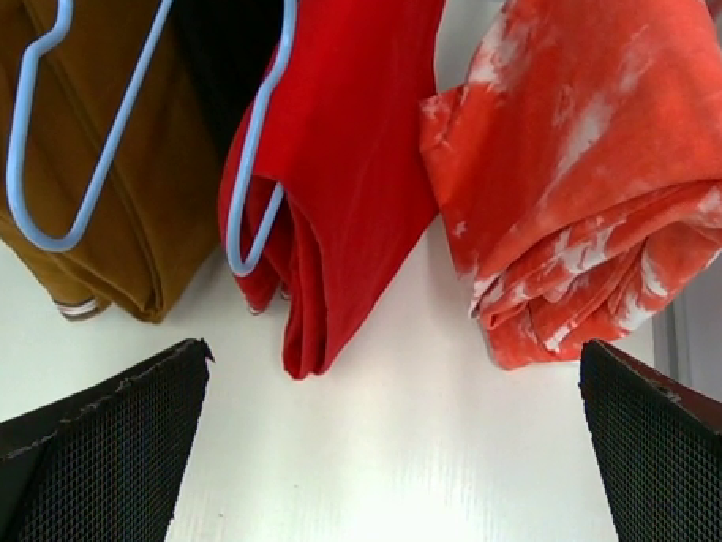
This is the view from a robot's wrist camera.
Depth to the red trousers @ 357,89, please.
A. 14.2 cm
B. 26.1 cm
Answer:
B
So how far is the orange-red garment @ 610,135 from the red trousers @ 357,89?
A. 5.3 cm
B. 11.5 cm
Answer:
B
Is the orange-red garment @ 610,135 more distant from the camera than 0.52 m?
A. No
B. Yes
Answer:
A
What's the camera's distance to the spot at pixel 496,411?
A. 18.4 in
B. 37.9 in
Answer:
A
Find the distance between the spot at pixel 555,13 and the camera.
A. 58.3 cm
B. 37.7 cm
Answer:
B
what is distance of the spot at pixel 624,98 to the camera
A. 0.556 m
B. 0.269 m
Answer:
B
